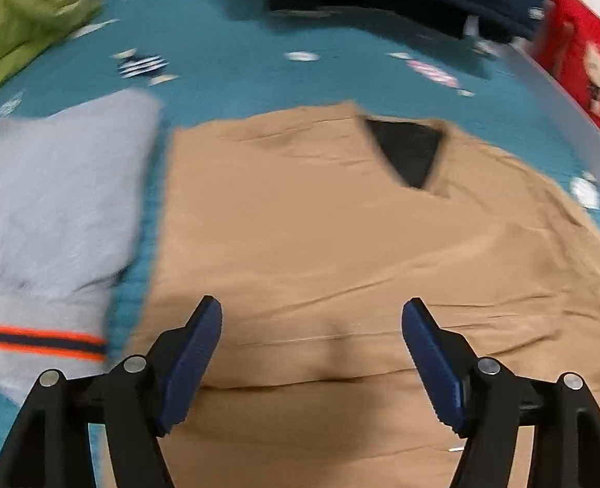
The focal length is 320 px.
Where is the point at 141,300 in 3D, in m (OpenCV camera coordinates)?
(-0.115, 0.043, 0.209)

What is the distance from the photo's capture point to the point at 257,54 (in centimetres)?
42.9

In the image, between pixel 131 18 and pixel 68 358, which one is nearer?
pixel 68 358

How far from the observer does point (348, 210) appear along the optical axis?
25.1cm

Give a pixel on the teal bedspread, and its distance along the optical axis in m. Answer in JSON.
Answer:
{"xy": [229, 37], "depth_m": 0.460}

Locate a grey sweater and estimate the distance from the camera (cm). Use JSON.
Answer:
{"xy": [52, 207], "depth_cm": 19.5}

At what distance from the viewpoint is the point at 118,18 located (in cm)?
49.5

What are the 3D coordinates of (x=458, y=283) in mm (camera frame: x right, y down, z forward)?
(124, 33, 227)

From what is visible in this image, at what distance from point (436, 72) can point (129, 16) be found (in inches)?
26.70

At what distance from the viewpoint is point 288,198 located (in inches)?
9.68

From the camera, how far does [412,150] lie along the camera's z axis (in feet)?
1.051

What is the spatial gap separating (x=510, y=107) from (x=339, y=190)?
1.585 ft

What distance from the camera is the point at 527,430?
0.530ft

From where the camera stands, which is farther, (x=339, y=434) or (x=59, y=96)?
(x=59, y=96)

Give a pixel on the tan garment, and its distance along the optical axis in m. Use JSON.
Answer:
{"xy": [311, 223], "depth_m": 0.237}

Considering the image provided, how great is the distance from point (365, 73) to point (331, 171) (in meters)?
0.276

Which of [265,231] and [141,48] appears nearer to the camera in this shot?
[265,231]

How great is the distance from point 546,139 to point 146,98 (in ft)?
2.092

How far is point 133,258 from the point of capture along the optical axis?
0.216m

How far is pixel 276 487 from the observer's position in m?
0.129
